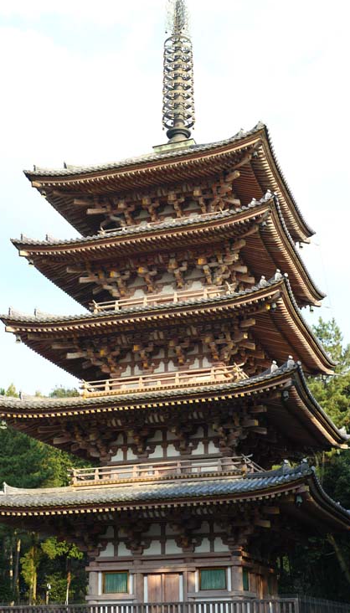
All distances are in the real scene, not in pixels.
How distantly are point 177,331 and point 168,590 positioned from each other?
28.7 feet

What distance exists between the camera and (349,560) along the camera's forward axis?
4571 centimetres

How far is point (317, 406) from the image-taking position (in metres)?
26.8

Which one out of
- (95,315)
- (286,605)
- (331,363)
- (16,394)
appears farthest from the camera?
(16,394)

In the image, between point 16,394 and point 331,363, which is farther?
point 16,394

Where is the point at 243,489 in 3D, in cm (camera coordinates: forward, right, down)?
(2259, 203, 543)

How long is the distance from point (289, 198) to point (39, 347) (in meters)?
12.1

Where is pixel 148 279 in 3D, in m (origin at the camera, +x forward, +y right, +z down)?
(29.16, -1.01, -1.05)

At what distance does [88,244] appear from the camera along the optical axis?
94.6 ft

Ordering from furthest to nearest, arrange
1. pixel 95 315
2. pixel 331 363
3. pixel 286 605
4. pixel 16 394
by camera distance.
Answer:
pixel 16 394
pixel 331 363
pixel 95 315
pixel 286 605

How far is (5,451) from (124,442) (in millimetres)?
30934

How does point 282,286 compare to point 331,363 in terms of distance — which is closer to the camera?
point 282,286

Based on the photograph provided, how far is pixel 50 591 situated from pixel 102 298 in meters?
38.2

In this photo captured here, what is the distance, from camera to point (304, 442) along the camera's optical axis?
3058 cm

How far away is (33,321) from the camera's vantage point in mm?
28140

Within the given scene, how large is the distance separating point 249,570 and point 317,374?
34.7ft

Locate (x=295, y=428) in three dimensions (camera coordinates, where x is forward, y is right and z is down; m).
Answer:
(28.59, 4.51, 4.57)

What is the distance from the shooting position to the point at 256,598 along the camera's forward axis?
25021mm

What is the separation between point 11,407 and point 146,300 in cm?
643

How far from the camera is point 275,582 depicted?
29.6 metres

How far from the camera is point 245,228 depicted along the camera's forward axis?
1056 inches

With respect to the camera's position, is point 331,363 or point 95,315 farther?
point 331,363

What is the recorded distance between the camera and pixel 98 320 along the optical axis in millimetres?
27320
